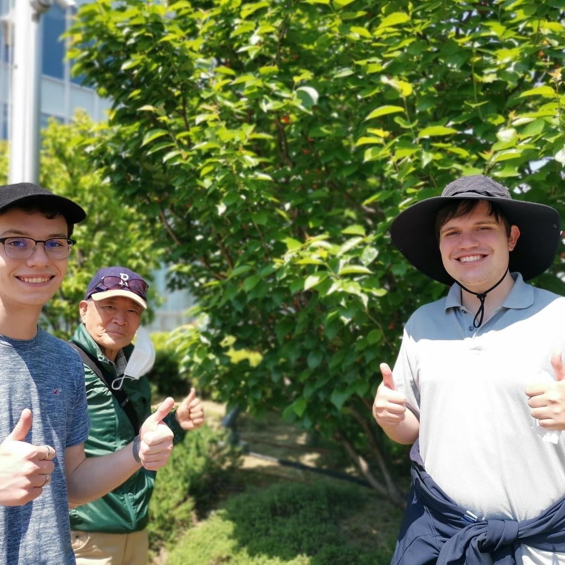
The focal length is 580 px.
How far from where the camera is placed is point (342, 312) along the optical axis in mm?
2872

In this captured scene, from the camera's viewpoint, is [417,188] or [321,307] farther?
[321,307]

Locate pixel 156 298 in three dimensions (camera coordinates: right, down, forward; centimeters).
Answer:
(-166, 21, 760)

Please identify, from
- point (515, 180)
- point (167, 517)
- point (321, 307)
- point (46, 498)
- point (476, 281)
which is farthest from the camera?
point (167, 517)

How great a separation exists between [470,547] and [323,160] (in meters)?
2.35

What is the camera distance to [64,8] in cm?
437

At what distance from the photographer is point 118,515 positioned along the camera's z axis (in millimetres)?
2470

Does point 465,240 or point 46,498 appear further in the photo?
point 465,240

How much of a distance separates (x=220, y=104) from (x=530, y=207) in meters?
2.09

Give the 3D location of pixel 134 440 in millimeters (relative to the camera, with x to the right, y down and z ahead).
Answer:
(-464, 493, 1801)

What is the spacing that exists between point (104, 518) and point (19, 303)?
4.33 feet

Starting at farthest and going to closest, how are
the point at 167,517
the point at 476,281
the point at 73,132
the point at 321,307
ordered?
the point at 73,132 > the point at 167,517 > the point at 321,307 > the point at 476,281

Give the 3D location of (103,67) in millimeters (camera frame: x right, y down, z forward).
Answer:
(-1223, -1467, 3919)

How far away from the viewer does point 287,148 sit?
3.91 meters

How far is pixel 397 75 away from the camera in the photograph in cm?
303

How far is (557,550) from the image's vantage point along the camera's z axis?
165 centimetres

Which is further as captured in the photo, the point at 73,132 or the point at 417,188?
the point at 73,132

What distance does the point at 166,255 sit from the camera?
4843 mm

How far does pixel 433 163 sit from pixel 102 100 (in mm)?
13010

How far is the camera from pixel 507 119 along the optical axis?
9.64 ft

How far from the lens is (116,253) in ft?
21.2

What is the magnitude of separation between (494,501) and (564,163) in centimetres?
135

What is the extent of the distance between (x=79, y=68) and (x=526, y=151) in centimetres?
298
